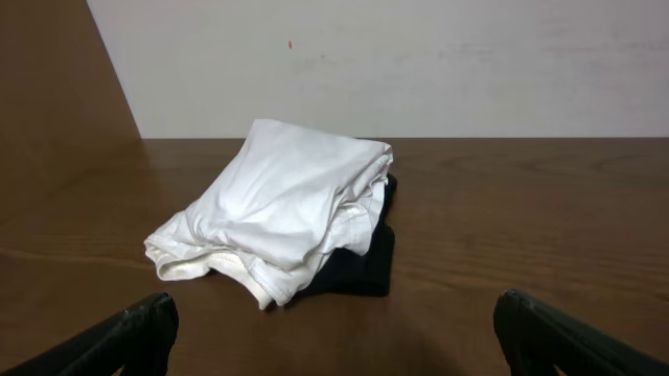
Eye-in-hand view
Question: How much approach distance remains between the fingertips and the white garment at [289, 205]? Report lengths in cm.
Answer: 20

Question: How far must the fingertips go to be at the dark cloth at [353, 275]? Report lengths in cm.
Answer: 21

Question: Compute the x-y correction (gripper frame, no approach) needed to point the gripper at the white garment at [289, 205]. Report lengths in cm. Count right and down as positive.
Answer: (-4, 8)

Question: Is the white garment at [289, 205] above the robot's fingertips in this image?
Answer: yes

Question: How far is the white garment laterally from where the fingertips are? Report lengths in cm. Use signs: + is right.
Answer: -4

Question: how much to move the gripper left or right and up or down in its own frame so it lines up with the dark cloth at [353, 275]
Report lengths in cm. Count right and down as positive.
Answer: (1, 13)

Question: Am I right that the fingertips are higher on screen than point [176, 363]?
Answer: yes

